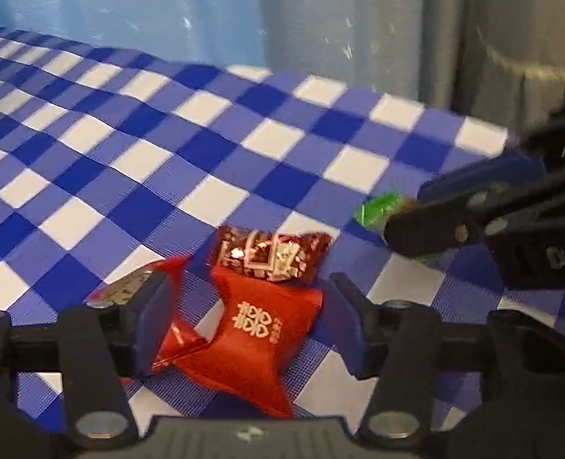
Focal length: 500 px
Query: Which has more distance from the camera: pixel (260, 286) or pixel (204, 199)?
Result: pixel (204, 199)
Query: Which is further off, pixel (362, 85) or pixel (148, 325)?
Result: pixel (362, 85)
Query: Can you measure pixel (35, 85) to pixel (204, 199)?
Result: 8.5 inches
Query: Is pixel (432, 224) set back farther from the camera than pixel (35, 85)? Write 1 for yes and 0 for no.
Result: 0
